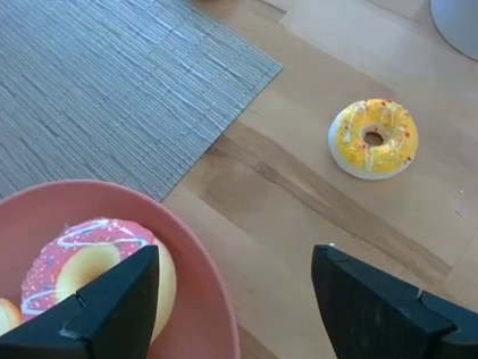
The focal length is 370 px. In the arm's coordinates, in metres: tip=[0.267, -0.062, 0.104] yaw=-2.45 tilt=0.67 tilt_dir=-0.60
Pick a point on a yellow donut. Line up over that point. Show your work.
Yellow donut: pixel (372, 132)
Spot straight below the gripper: (270, 288)
Error right in the picture ≈ 0.066 m
Error up in the picture ≈ 0.089 m
Picture right, in the arm's axes = (cos(yaw), sin(yaw)) = (cos(-2.45), sin(-2.45)) = (-0.770, -0.638)
Picture up, in the arm's axes = (-sin(yaw), cos(yaw)) = (0.638, -0.770)
Move = error right * picture right + error up * picture up = 0.066 * (-0.770, -0.638) + 0.089 * (0.638, -0.770) = (0.006, -0.111) m
Goal = tip + move = (0.267, -0.062) + (0.006, -0.111) = (0.273, -0.173) m
Distance to move = sqrt(0.006^2 + (-0.111)^2) = 0.111 m
Lined up to begin with (within 0.02 m)? 0.111 >= 0.02, so no
